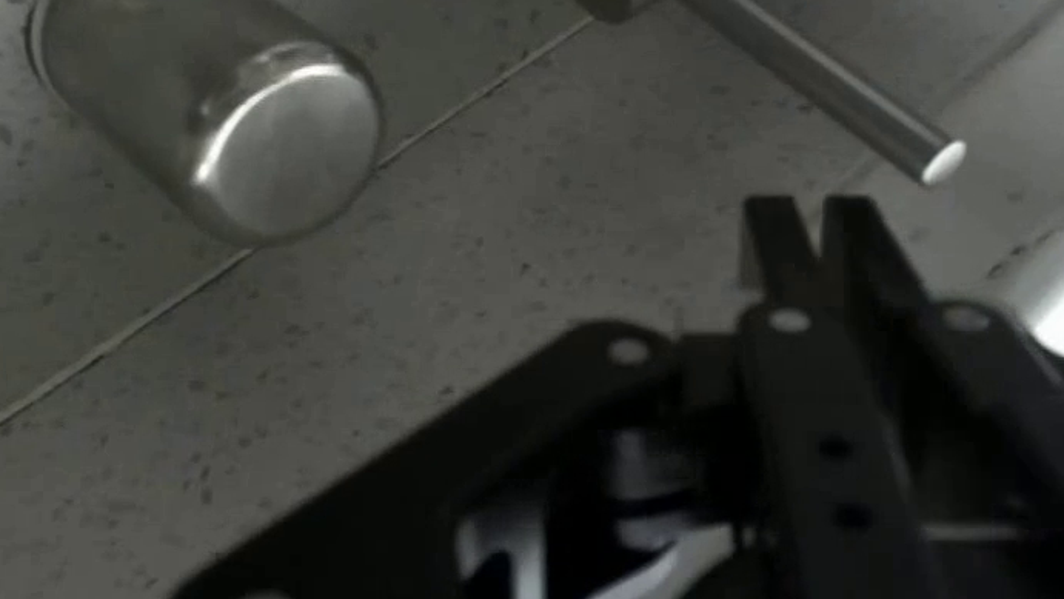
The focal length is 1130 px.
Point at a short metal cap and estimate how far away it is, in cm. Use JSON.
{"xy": [190, 66], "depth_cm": 20.2}
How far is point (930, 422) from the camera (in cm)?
12.3
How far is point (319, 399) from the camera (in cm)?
24.8
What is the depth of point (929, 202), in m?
0.261
